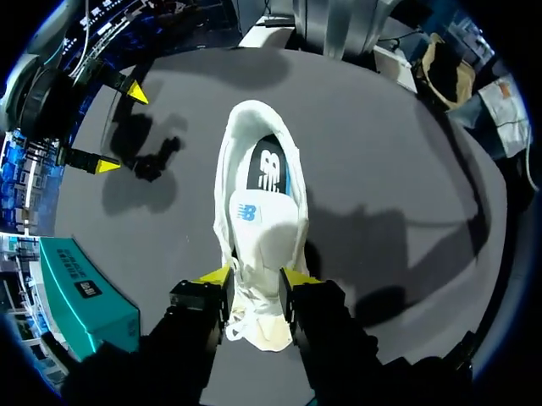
**If I'm looking through this camera, how far away is pixel (145, 258)? [m] Roughly is fine. Number only.**
0.26

**For the log: distance between pixel (179, 121) and pixel (350, 293)? [m] Roughly is fine. Number only.**
0.41

**Which is farther out, pixel (179, 121) or pixel (312, 269)?**
pixel (179, 121)

**What depth would a depth sensor at the camera report for pixel (144, 83)? [m] Roughly is fine. Number only.**
0.33

**Please verify whether the lens is less than 0.13 meters from pixel (353, 141).**
no

**Estimate the camera's range to pixel (219, 287). [m] Roughly is fine. Number only.**
0.08

